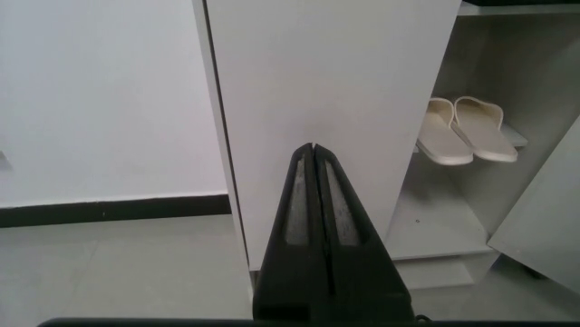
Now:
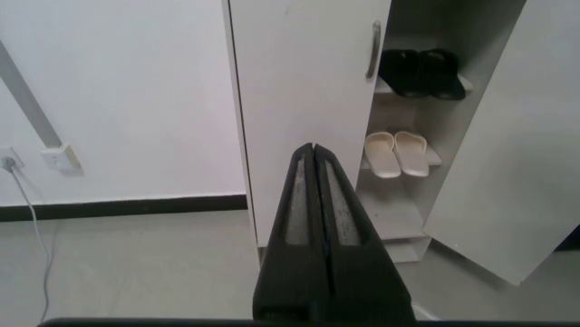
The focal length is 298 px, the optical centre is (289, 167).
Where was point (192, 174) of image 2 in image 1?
[162, 167]
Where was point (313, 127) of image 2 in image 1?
[337, 68]
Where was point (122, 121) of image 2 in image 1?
[53, 89]
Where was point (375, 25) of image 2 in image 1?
out of view
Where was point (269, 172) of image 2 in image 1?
[260, 154]
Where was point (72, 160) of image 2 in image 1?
out of view
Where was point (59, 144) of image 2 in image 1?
out of view
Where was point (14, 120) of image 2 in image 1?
out of view
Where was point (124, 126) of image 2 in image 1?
[57, 97]
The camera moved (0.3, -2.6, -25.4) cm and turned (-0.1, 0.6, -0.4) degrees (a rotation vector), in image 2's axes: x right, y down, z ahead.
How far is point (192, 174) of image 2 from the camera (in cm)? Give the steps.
Match in image 1: (162, 167)
Lens distortion: small
With the camera's turn undone = (162, 167) rotated by (0.1, -0.6, 0.4) degrees = (158, 166)
Parallax in x = 158 − 192 = -34 px
Pixels from centre = 158 − 289 = -131 px
Depth = (focal length × move right − pixels from centre × move ahead) ÷ parallax = (298 × 0.3 − (-131) × (-25.4)) ÷ (-34) = (89.4 − 3327.4) ÷ (-34) = -3238 ÷ (-34) = 95.2 cm
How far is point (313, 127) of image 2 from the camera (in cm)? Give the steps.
Match in image 1: (337, 68)
Lens distortion: small
With the camera's turn undone = (337, 68) rotated by (0.1, -0.6, 0.4) degrees = (335, 68)
Parallax in y = 68 − 127 = -59 px
Pixels from centre = 68 − 167 = -99 px
Depth = (focal length × move down − pixels from centre × move ahead) ÷ parallax = (298 × (-2.6) − (-99) × (-25.4)) ÷ (-59) = (-774.8 − 2514.6) ÷ (-59) = -3289.4 ÷ (-59) = 55.8 cm
